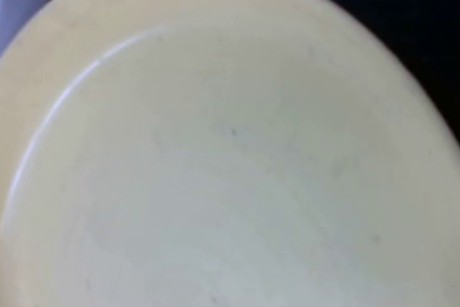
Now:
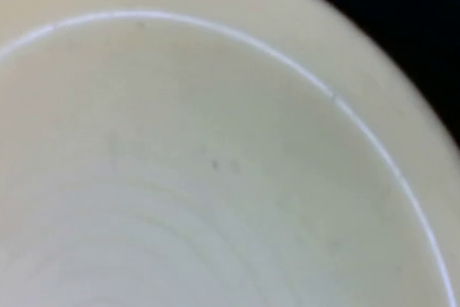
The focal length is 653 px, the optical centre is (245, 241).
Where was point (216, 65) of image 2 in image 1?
[155, 55]
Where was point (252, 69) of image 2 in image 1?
[183, 49]
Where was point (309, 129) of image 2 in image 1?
[237, 78]
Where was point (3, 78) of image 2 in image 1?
[0, 127]
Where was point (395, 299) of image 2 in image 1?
[337, 188]
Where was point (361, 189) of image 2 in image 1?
[288, 110]
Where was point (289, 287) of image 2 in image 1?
[255, 210]
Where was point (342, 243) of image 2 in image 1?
[286, 159]
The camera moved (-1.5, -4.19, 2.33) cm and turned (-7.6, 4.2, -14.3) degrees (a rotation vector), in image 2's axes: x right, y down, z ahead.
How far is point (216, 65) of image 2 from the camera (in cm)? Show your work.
Same point in image 1: (155, 55)
Lens distortion: small
With the camera's turn undone = (155, 55) rotated by (7.6, -4.2, 14.3) degrees = (163, -69)
Shift in y = -69 - 65 = -134 px
Pixels from centre = -69 - 241 = -310 px
Depth = (focal length * move down - pixels from centre * move ahead) / shift = (653 * (-4.19) - (-310) * 2.33) / (-134) = (-2736.07 - (-722.3)) / (-134) = -2013.77 / (-134) = 15.0 cm
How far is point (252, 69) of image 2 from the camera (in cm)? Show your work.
Same point in image 1: (183, 49)
Lens distortion: small
With the camera's turn undone = (183, 49) rotated by (7.6, -4.2, 14.3) degrees = (194, -67)
Shift in y = -67 - 69 = -136 px
Pixels from centre = -67 - 241 = -308 px
Depth = (focal length * move down - pixels from centre * move ahead) / shift = (653 * (-4.19) - (-308) * 2.33) / (-136) = (-2736.07 - (-717.64)) / (-136) = -2018.43 / (-136) = 14.8 cm
